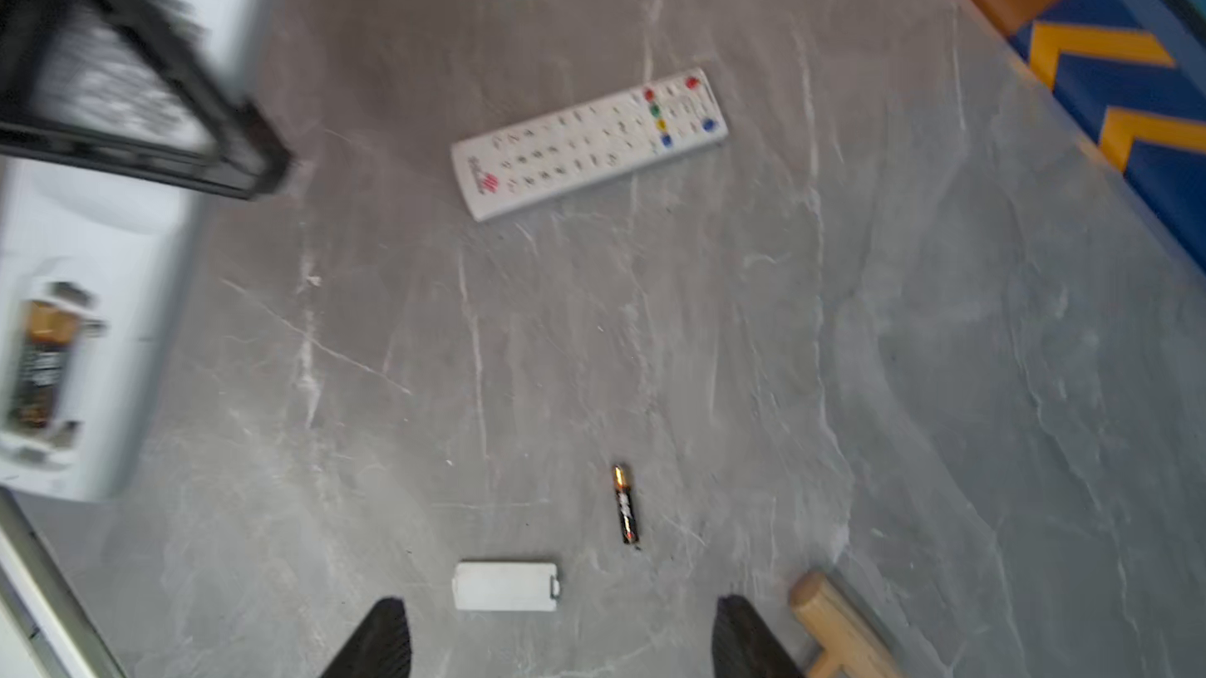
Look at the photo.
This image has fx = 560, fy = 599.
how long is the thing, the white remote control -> 181 mm.
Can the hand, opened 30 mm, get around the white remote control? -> No.
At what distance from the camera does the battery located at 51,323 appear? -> 172 mm.
